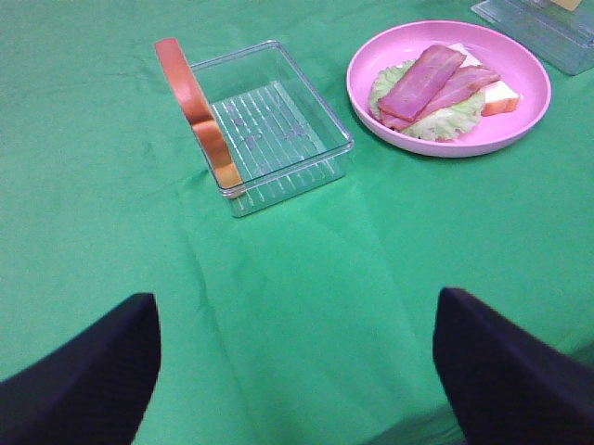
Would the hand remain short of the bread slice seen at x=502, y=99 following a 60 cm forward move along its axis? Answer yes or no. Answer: no
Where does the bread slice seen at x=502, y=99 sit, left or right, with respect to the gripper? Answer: right
